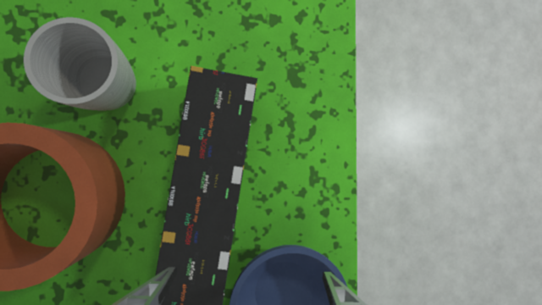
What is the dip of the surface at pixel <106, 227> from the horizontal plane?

Around 90°.

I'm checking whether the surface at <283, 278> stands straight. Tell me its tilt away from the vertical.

Around 90°.

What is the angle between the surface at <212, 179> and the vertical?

Around 90°.

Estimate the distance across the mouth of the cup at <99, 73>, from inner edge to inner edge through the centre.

Around 47 mm.

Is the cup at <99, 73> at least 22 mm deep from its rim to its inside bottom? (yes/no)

Yes.

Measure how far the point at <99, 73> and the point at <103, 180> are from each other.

Around 89 mm.

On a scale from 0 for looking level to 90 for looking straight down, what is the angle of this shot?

Around 83°.

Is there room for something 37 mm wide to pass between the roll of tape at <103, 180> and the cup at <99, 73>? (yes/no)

No.

